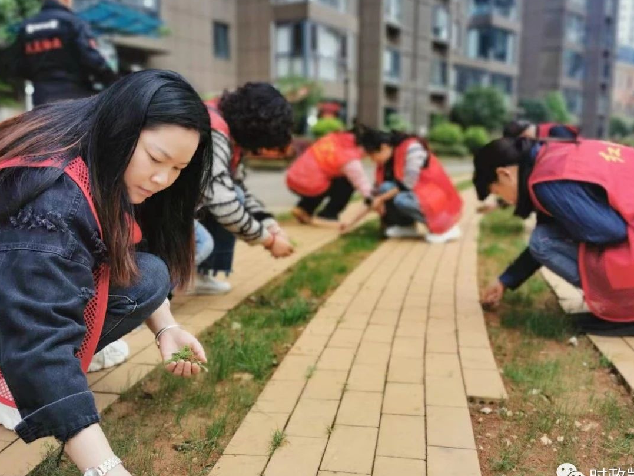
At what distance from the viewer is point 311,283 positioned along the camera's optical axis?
407 cm

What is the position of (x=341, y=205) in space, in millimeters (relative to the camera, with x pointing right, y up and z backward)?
(266, 360, -6930)

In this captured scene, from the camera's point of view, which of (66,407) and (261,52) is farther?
(261,52)

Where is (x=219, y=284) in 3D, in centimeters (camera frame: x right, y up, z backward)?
(-60, -29, -382)

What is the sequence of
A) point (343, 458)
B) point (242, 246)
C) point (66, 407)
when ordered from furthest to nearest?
point (242, 246)
point (343, 458)
point (66, 407)

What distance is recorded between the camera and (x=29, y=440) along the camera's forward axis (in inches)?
49.1

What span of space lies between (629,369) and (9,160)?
7.90 feet

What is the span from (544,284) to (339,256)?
5.55 feet

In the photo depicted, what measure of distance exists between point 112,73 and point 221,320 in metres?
2.20

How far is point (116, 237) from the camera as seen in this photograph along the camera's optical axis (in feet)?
4.90

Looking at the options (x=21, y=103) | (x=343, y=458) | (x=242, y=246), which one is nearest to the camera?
(x=343, y=458)

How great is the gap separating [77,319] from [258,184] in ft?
38.8

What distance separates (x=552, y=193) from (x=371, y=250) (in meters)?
2.80

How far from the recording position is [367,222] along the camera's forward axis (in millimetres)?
7293

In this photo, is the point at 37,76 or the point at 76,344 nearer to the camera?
the point at 76,344

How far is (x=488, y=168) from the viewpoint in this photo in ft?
10.2

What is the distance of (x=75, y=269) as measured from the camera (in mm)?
1360

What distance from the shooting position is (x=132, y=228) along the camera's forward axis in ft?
5.19

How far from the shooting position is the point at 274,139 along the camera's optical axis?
3.43 m

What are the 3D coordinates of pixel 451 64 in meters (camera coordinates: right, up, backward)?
(7.63, 9.85, -35.86)

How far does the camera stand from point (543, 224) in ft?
10.4

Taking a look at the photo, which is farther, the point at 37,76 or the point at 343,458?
the point at 37,76

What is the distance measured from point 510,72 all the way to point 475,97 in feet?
34.8
